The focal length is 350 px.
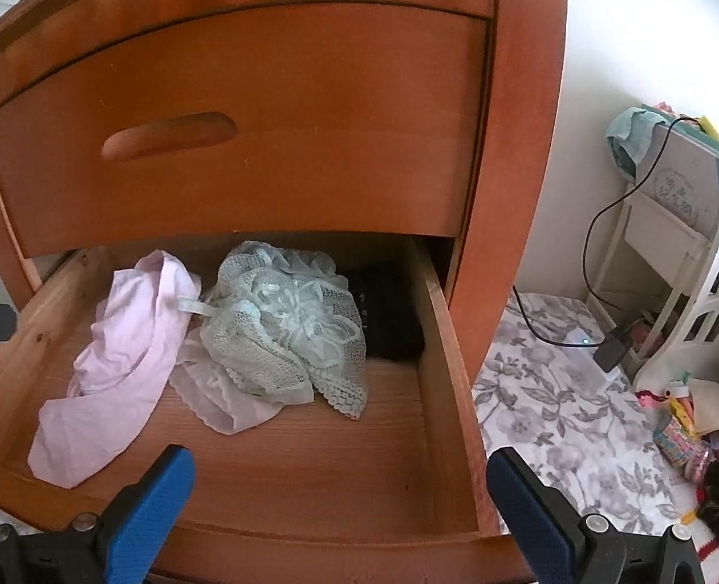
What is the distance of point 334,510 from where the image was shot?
173 millimetres

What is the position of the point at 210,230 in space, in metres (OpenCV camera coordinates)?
(-0.099, -0.044, 0.220)

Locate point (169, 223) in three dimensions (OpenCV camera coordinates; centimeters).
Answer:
(-12.9, -5.1, 21.4)

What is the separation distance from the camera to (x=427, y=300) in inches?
9.51

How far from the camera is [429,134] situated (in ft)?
0.615

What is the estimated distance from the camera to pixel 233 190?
204 millimetres

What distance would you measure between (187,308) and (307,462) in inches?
5.40

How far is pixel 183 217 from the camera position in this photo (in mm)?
212

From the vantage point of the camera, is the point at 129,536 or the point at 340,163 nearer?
the point at 129,536

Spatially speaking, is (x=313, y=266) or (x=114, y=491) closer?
(x=114, y=491)

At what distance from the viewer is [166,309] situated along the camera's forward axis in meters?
0.235

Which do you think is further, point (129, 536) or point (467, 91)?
point (467, 91)

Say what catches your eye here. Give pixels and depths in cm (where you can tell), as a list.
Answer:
- mint lace underwear [286,331]
- black garment [388,318]: 27.6 cm

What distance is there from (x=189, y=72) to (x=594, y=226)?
0.708 metres

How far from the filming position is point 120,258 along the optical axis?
341 millimetres

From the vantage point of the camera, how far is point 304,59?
16.0 cm

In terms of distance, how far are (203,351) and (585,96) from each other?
0.679m

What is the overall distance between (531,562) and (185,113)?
257mm
